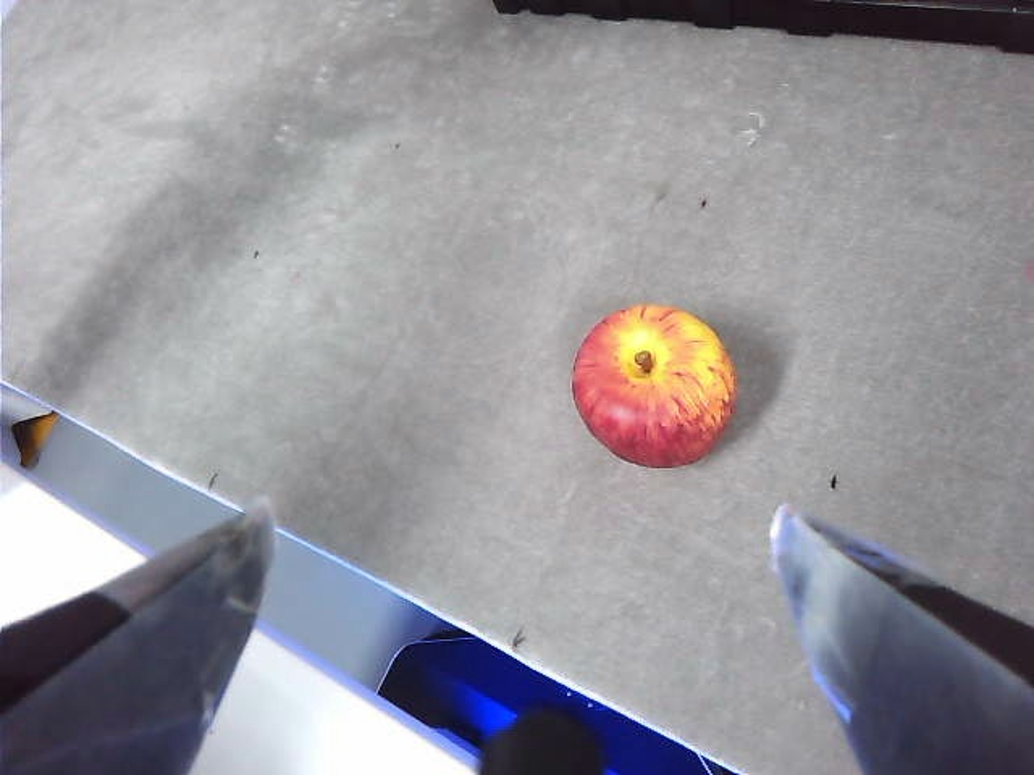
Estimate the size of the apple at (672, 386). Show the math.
True size ≈ 6.9 cm
Endpoints: (572, 386), (735, 386)
Size in the image = 735 - 572 = 163 px
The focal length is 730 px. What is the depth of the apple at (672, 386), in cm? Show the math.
Depth = focal length · true size / size in the image = 730 · 6.9 / 163 = 30.9 cm
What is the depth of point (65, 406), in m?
0.510
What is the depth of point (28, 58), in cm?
71.3
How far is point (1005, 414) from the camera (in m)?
0.314
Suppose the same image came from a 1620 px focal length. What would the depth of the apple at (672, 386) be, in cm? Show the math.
Depth = focal length · true size / size in the image = 1620 · 6.9 / 163 = 68.6 cm
